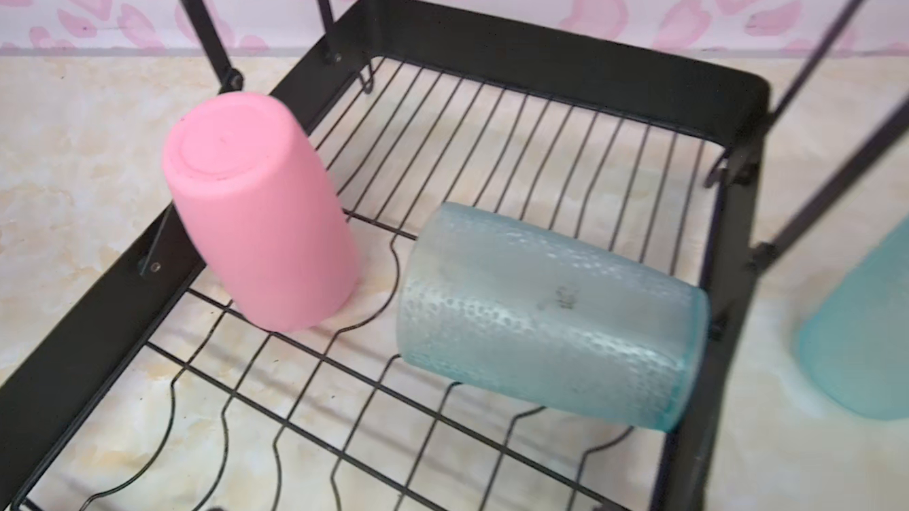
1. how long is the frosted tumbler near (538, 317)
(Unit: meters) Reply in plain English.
It comes to about 0.113m.
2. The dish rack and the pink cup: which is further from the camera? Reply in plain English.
The more distant is the dish rack.
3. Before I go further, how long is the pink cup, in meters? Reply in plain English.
I make the pink cup about 0.117m.
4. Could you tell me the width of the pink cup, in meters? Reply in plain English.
That'd be about 0.065m.
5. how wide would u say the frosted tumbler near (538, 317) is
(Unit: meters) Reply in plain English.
It's about 0.066m across.
